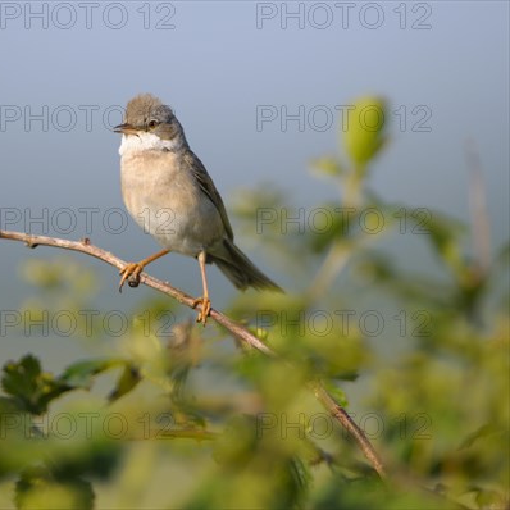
the whitethroat bird breadth - 0.04 meters
the whitethroat bird z distance from camera - 0.62 meters
